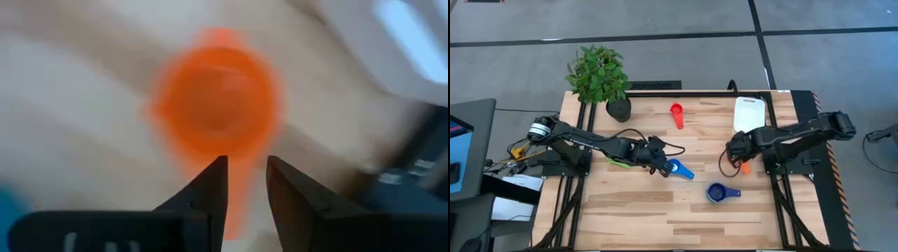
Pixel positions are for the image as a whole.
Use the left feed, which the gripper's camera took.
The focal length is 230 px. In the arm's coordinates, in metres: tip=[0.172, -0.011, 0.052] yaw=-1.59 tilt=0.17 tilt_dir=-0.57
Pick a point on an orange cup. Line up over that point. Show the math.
Orange cup: at (217, 105)
Spot straight below the gripper: (232, 132)
Error right in the picture ~ -0.011 m
Error up in the picture ~ 0.022 m
Picture right, in the arm's axes = (cos(yaw), sin(yaw)) = (cos(-1.59), sin(-1.59)) = (-0.019, -1.000)
Picture up, in the arm's axes = (-sin(yaw), cos(yaw)) = (1.000, -0.019)
Move = error right * picture right + error up * picture up = -0.011 * (-0.019, -1.000) + 0.022 * (1.000, -0.019) = (0.022, 0.011) m
Target = tip + move = (0.172, -0.011) + (0.022, 0.011) = (0.194, 0.000) m
Distance to move = sqrt(0.022**2 + 0.011**2) = 0.025 m
Lined up to begin with (within 0.02 m)? 0.025 >= 0.02, so no
